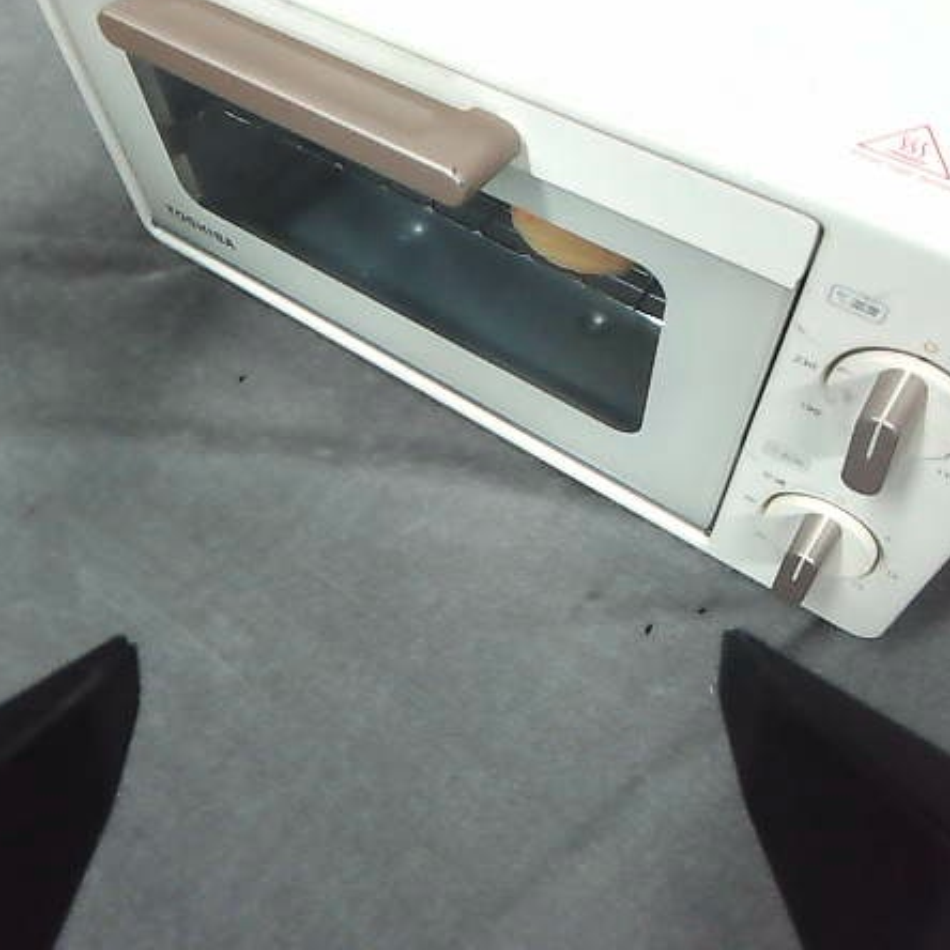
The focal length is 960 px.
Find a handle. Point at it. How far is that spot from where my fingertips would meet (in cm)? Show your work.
Where the fingertips would meet: at (435, 665), depth ≈ 12.3 cm
Handle: at (441, 148), depth ≈ 24.9 cm
Forward = object depth − fingertip depth = 24.9 − 12.3 = 12.6 cm
Right of the fingertips ≈ 0.3 cm
Down from the fingertips ≈ -10.3 cm
Straight-line distance = √(forward² + right² + down²) = √(12.6² + 0.3² + (-10.3)²) = 16.3 cm
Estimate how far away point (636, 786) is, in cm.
34.5
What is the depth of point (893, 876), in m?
0.084
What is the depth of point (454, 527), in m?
0.406
